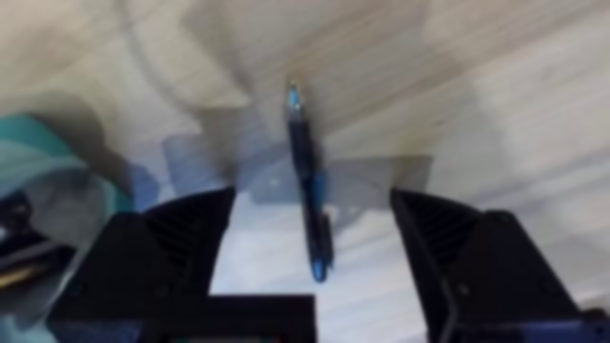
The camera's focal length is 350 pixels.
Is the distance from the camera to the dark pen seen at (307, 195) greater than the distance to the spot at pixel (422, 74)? Yes.
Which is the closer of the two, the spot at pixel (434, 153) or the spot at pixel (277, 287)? The spot at pixel (434, 153) is nearer the lens.
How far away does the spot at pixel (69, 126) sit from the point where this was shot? The camera is 18.5 cm from the spot at pixel (69, 126).
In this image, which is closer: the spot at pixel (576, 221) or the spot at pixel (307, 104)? The spot at pixel (307, 104) is the nearer one.
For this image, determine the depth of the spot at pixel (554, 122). The depth is 18.7 cm.
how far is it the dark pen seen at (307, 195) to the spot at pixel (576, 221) Just about 17.8 cm.
